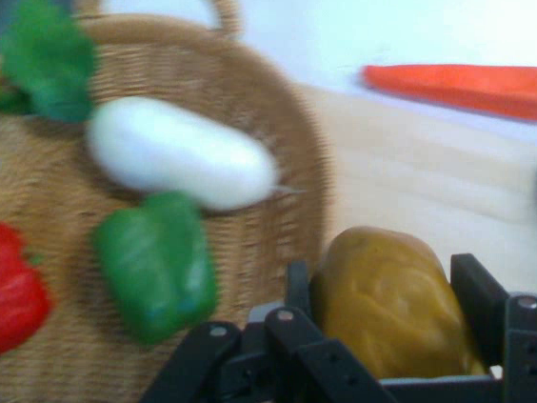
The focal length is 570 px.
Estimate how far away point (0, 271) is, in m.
0.324
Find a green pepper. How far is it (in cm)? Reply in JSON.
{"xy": [157, 264], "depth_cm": 33.3}
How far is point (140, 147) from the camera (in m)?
0.369
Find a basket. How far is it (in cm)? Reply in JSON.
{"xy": [286, 164], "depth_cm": 39.5}
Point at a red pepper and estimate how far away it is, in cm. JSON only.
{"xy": [6, 288], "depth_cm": 32.2}
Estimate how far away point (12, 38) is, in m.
0.373
